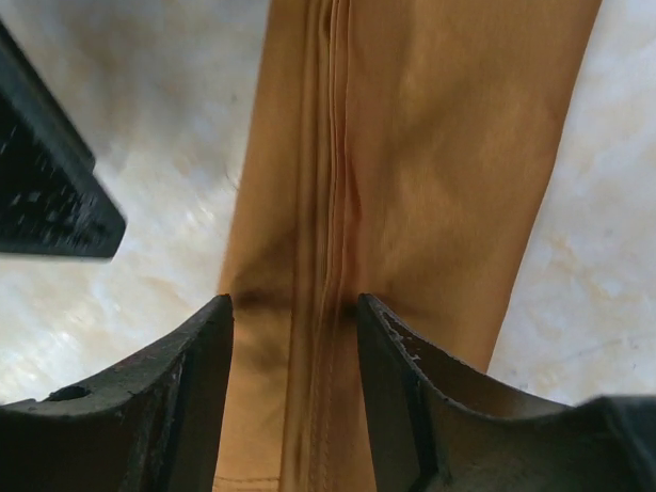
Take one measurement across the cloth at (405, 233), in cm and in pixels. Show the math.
Real size ~ 9.5 cm
Endpoints: (238, 203), (521, 255)
Apparent size = sqrt((521 - 238)**2 + (255 - 203)**2) = 288 px
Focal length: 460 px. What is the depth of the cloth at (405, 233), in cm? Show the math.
Distance from the camera = focal length * real size / apparent size = 460 * 9.5 / 288 = 15.2 cm
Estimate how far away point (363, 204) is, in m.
0.151
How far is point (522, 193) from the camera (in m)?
0.145
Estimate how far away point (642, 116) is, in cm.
13.7
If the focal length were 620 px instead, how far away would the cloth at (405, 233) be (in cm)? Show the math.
Distance from the camera = focal length * real size / apparent size = 620 * 9.5 / 288 = 20.5 cm
